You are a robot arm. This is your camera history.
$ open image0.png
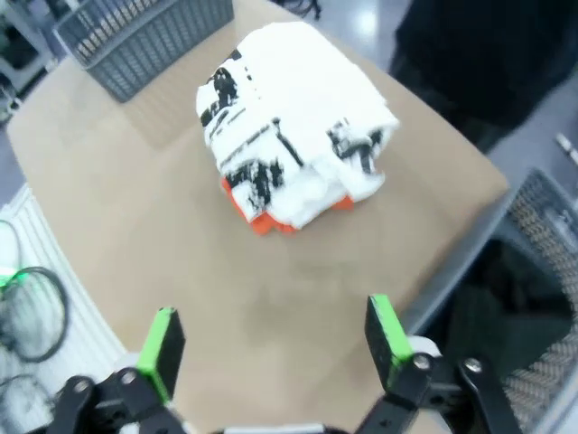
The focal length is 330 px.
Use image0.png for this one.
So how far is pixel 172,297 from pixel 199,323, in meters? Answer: 0.053 m
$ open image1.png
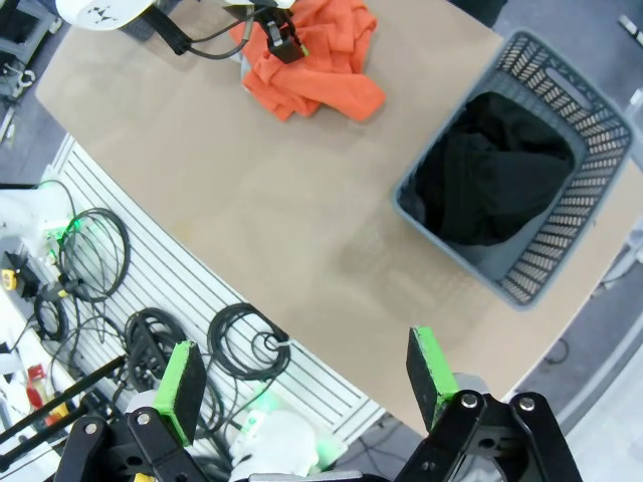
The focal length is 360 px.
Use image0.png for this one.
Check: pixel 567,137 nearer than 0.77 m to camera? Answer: No
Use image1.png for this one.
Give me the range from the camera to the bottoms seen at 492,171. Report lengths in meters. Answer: 0.357 m
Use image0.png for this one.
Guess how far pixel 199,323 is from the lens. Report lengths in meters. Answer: 0.426 m
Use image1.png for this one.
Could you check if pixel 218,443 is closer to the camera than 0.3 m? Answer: No
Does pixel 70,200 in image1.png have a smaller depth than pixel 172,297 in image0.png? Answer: No
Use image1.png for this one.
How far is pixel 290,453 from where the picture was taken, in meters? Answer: 0.633 m
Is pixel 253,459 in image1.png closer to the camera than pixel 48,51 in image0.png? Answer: Yes
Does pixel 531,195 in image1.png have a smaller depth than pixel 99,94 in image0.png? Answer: Yes
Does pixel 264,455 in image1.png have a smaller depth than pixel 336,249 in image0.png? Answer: No
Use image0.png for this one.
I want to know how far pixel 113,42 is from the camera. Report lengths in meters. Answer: 0.552 m
